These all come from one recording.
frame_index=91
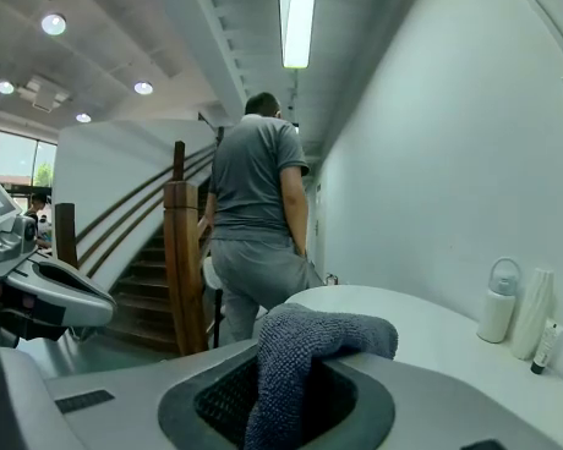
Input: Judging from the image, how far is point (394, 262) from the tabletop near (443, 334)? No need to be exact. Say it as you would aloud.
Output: Sixty-three centimetres.
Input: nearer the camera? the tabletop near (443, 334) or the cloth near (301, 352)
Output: The cloth.
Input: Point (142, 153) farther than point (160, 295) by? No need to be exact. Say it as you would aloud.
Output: Seventy-eight centimetres.
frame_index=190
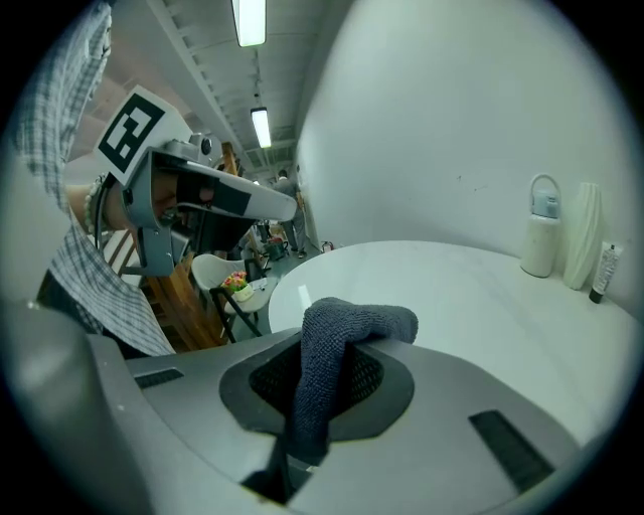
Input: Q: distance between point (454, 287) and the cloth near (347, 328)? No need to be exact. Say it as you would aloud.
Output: Thirty centimetres.
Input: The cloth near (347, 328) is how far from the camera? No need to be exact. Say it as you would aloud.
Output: Seven centimetres.
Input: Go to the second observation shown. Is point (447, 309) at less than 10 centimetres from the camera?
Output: Nope.
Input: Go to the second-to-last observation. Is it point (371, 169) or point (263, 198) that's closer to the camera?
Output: Point (263, 198).
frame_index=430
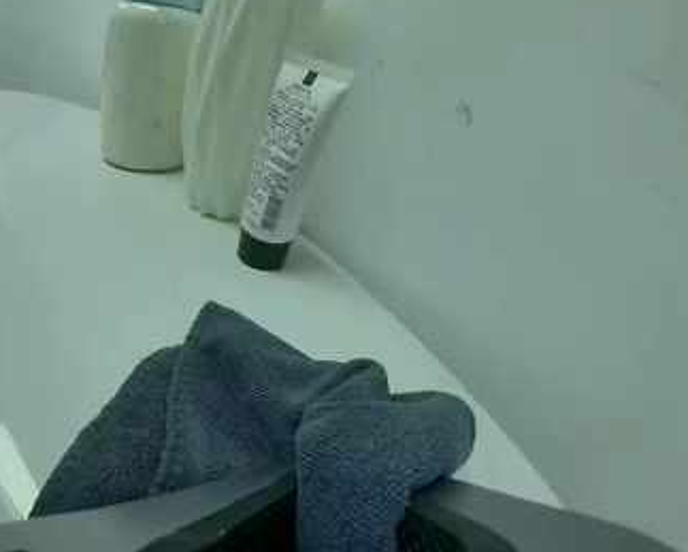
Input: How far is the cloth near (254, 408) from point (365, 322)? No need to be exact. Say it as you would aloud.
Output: Ten centimetres.
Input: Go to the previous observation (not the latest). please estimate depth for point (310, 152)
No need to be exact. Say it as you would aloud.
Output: One hundred eighty-eight centimetres.
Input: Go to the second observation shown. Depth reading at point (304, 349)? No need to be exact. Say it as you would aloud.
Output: Eight centimetres.
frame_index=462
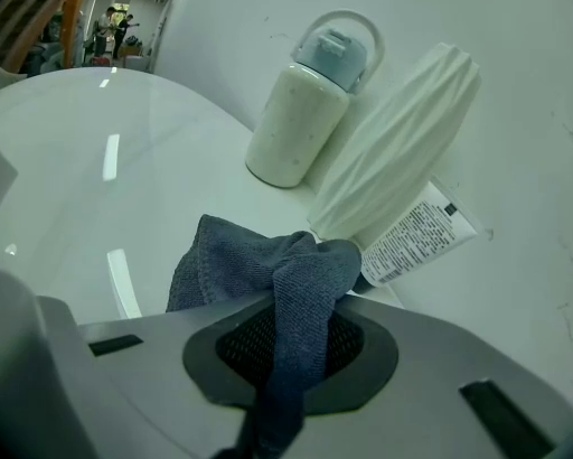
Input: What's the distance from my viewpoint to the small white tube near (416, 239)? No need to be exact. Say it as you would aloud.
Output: Eleven centimetres.
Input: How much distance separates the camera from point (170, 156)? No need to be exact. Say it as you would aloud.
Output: Sixteen centimetres.
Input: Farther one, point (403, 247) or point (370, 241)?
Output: Point (370, 241).
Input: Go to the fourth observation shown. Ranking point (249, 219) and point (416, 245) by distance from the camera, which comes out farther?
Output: Point (249, 219).
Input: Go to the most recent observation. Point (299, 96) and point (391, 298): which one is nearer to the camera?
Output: Point (299, 96).
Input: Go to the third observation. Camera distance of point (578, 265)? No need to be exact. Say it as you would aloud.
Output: Fifteen centimetres.
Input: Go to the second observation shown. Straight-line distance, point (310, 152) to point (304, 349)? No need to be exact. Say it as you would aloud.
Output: Two hundred thirty-four centimetres.
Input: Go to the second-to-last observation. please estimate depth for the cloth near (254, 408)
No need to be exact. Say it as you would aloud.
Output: Eleven centimetres.
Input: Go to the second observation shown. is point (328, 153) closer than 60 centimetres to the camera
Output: Nope.
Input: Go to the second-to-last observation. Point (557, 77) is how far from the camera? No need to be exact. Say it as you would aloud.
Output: Thirteen centimetres.
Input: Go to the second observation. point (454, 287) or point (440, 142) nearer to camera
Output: Point (454, 287).
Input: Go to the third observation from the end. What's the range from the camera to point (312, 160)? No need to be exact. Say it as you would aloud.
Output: One hundred eighty-eight centimetres.
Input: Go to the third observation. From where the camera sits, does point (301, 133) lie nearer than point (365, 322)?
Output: Yep.
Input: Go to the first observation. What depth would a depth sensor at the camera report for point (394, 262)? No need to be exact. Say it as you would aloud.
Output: Ninety-four centimetres.
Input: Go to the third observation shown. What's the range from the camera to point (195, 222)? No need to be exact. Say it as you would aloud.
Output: Twenty-one centimetres.
